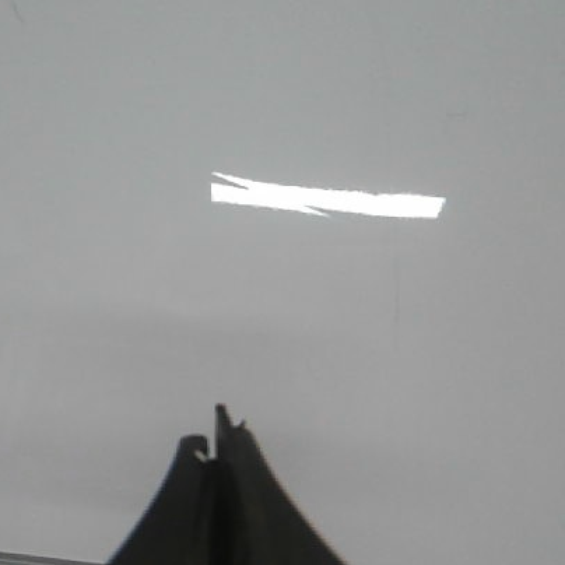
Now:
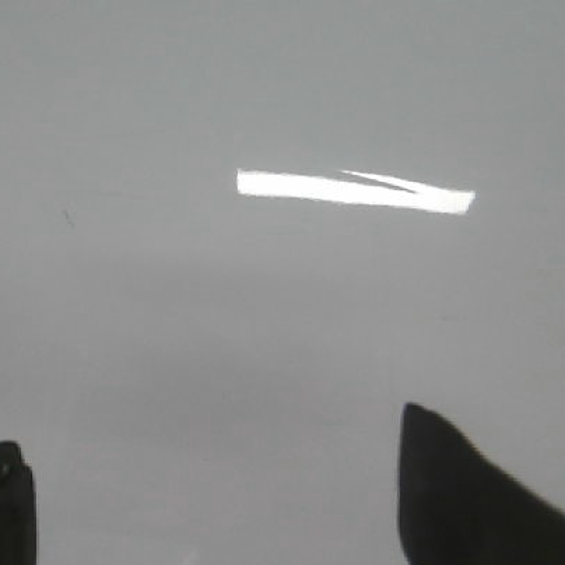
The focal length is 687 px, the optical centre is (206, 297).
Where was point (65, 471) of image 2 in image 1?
[7, 314]
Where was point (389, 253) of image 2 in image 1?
[379, 42]
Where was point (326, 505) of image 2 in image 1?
[312, 341]
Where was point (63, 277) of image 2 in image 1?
[3, 81]
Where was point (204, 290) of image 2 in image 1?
[168, 92]
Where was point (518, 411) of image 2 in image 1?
[529, 221]
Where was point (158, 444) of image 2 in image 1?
[117, 276]
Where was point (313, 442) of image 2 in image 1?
[296, 267]
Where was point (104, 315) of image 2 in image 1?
[51, 125]
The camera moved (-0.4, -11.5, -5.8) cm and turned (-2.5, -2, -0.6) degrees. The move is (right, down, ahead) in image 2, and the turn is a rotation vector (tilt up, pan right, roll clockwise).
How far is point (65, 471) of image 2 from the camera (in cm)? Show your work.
Same point in image 1: (7, 314)
Lens distortion: small
Without the rotation = (7, 314) rotated by (2.5, 2, 0.6) degrees = (33, 282)
Disparity in y = 282 - 471 = -189 px
Pixels from centre = 282 - 297 = -15 px
Depth = (focal length * move down - pixels from centre * move ahead) / disparity = (687 * (-11.5) - (-15) * (-5.8)) / (-189) = (-7900.5 - 87) / (-189) = -7987.5 / (-189) = 42.3 cm
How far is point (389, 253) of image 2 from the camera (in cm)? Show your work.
Same point in image 1: (379, 42)
Lens distortion: small
Without the rotation = (379, 42) rotated by (2.5, 2, 0.6) degrees = (411, 7)
Disparity in y = 7 - 253 = -246 px
Pixels from centre = 7 - 297 = -290 px
Depth = (focal length * move down - pixels from centre * move ahead) / disparity = (687 * (-11.5) - (-290) * (-5.8)) / (-246) = (-7900.5 - 1682) / (-246) = -9582.5 / (-246) = 39.0 cm
